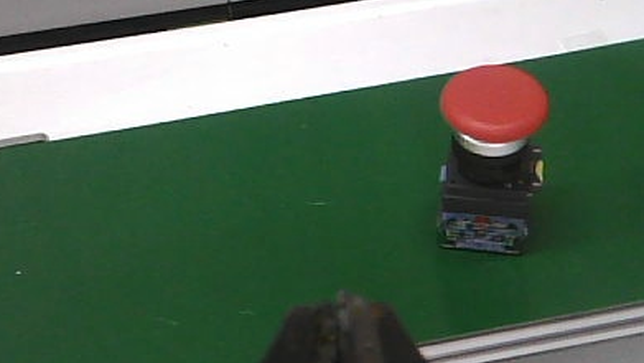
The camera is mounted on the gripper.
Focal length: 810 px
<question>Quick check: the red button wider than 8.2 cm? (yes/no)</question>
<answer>No</answer>
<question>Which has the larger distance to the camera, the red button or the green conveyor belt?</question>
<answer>It would be the green conveyor belt.</answer>
